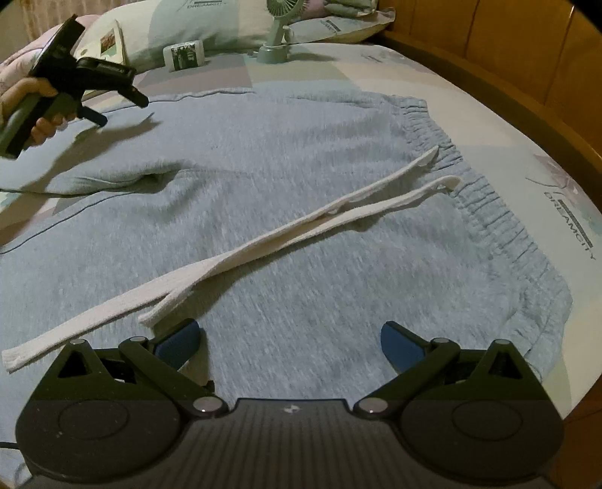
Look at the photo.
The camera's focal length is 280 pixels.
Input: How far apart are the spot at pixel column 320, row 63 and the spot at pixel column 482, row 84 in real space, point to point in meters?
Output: The straight-line distance between the spot at pixel column 320, row 63 and the spot at pixel column 482, row 84 is 0.361 m.
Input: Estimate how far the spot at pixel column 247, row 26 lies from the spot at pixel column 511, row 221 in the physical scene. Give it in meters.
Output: The distance from the spot at pixel column 511, row 221 to the spot at pixel column 247, row 26 is 0.685 m.
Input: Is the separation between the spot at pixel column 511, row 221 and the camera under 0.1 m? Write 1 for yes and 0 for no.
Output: 0
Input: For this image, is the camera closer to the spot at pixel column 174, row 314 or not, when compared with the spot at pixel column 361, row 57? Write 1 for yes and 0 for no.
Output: 1
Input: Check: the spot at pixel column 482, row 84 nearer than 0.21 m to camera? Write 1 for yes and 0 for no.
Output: 0
